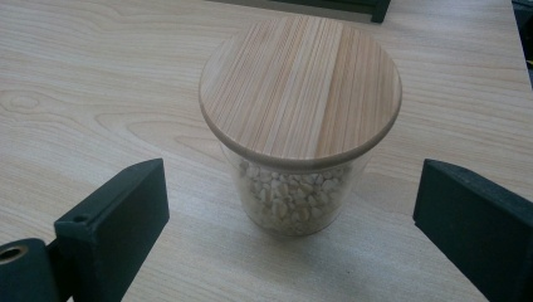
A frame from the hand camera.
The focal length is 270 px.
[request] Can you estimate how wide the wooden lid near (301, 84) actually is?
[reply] About 63 mm
